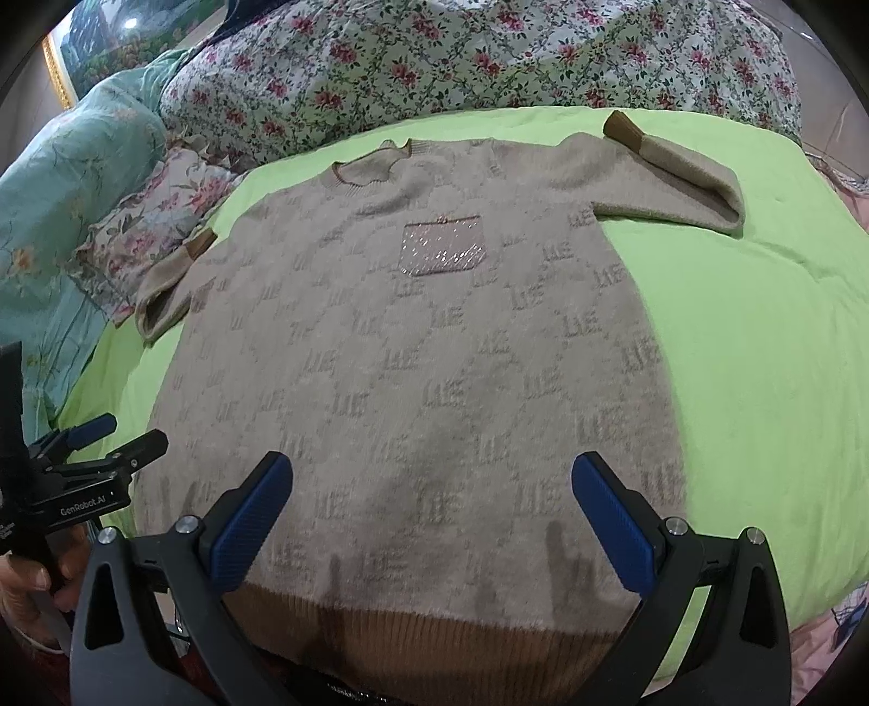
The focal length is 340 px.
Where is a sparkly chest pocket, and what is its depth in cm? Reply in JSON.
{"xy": [441, 251], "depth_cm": 30.2}
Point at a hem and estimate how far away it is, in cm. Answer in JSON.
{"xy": [435, 630], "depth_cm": 13.2}
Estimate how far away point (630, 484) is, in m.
0.132
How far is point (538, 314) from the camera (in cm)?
22.5
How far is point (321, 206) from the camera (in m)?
0.416
